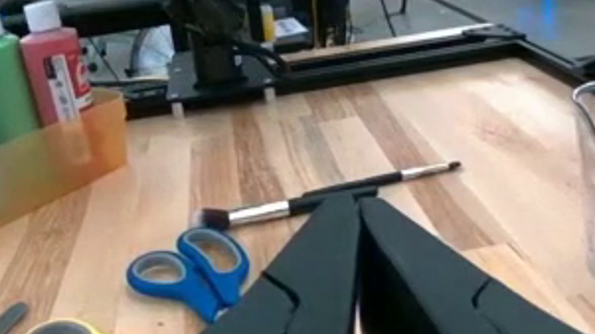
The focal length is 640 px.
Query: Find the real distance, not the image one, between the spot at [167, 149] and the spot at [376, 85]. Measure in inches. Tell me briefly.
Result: Looks like 9.9 inches.
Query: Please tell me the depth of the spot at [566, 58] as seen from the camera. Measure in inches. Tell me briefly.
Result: It's 27.1 inches away.
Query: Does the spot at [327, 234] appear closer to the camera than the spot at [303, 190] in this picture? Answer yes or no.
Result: yes
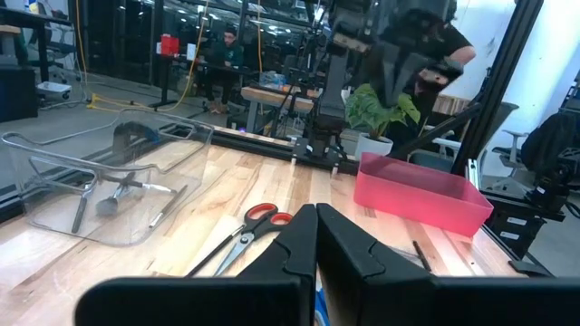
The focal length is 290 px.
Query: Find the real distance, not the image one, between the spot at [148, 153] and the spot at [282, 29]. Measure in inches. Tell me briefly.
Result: Looks like 148.0 inches.
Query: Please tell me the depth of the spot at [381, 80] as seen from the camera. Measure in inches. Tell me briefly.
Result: It's 14.6 inches away.
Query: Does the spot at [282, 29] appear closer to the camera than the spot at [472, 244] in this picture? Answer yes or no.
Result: no
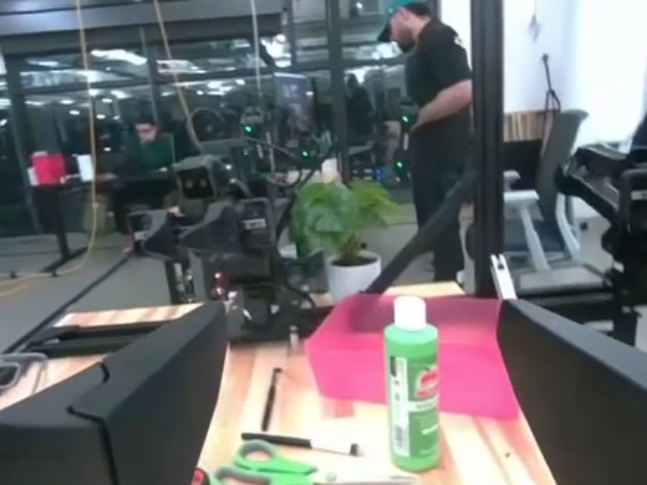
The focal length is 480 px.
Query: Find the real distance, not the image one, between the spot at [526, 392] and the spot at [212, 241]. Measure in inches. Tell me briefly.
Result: Looks like 19.0 inches.
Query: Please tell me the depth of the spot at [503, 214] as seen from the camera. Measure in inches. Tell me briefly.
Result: It's 28.5 inches away.
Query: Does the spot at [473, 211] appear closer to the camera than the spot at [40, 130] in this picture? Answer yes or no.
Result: yes
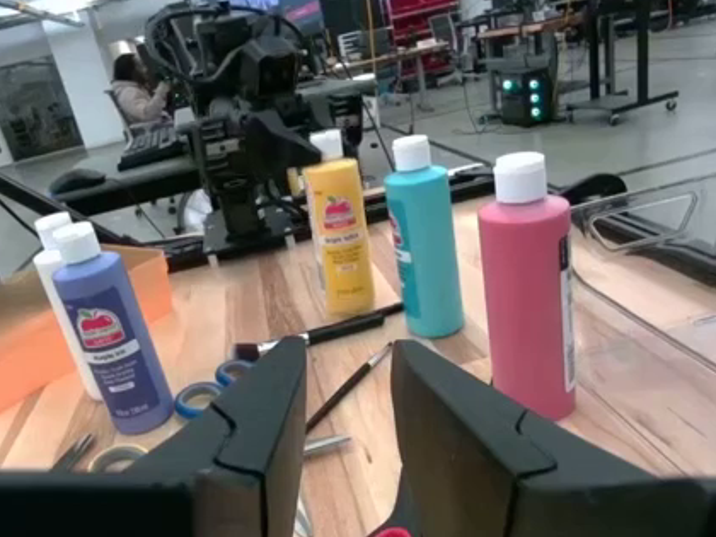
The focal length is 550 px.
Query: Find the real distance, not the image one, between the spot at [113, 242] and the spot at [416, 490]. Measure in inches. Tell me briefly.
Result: Looks like 27.9 inches.
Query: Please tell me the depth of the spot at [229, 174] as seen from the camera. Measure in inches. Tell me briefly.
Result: It's 27.6 inches away.
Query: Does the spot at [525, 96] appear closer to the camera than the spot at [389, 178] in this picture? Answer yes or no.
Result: no
